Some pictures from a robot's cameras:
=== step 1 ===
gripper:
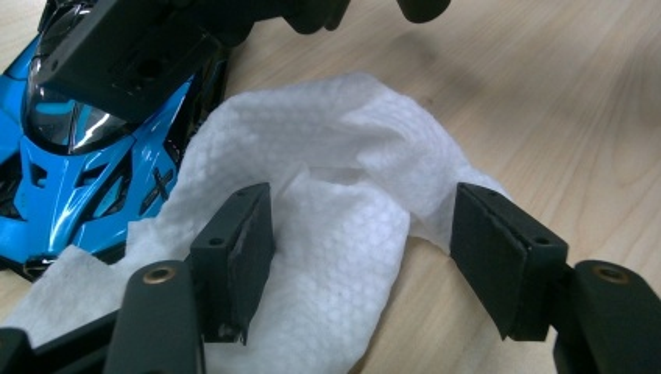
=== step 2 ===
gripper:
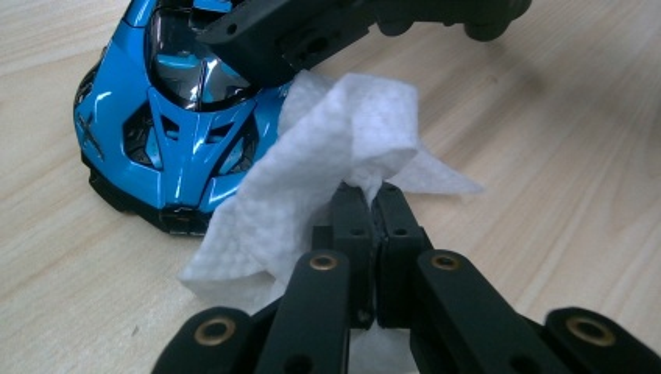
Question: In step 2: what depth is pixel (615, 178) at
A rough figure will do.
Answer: 150 mm.

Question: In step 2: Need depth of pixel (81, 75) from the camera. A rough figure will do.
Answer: 125 mm.

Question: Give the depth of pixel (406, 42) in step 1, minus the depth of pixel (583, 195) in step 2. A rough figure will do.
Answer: 29 mm.

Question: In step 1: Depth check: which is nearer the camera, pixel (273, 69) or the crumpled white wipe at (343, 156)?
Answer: The crumpled white wipe at (343, 156).

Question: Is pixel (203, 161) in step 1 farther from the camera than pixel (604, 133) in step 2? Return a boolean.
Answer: False

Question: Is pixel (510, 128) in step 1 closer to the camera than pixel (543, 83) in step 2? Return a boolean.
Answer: True

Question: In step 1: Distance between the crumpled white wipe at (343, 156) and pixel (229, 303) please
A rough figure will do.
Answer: 50 mm.

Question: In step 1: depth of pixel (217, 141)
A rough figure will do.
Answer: 86 mm.

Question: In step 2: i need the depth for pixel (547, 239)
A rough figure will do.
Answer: 130 mm.

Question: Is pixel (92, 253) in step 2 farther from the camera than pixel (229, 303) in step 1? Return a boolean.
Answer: True

